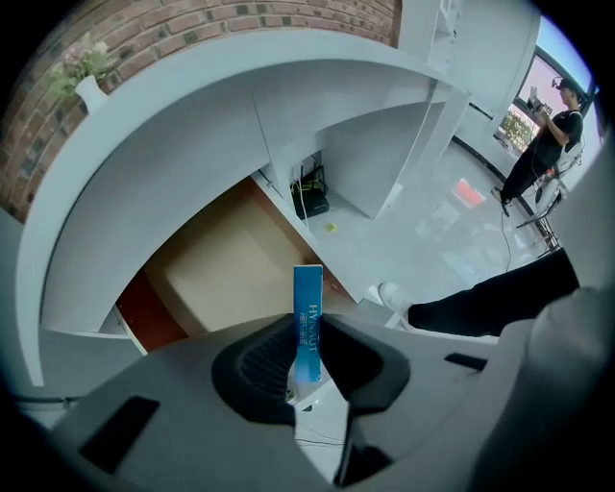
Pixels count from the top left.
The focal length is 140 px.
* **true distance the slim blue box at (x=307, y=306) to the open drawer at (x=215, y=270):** 23.8 cm
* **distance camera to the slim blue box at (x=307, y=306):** 10.4 cm
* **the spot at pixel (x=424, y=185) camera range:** 104.1 cm
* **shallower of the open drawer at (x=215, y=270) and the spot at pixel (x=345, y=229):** the open drawer at (x=215, y=270)
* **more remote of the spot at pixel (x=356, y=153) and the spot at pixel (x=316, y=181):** the spot at pixel (x=316, y=181)
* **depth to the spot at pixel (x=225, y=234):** 26.4 cm
